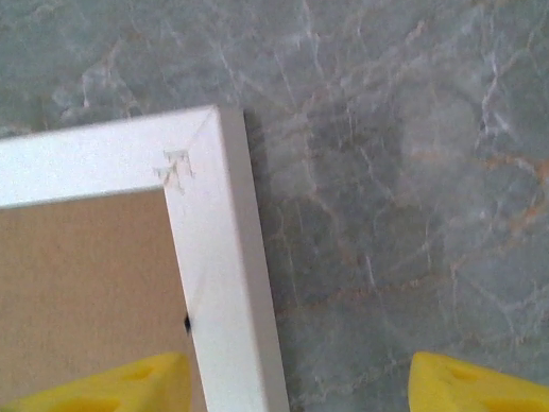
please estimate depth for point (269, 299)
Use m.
0.134

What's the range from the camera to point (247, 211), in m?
0.123

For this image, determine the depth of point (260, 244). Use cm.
13.2

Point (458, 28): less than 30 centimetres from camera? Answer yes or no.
Yes.

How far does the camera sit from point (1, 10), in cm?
13.8

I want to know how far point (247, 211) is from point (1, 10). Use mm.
103

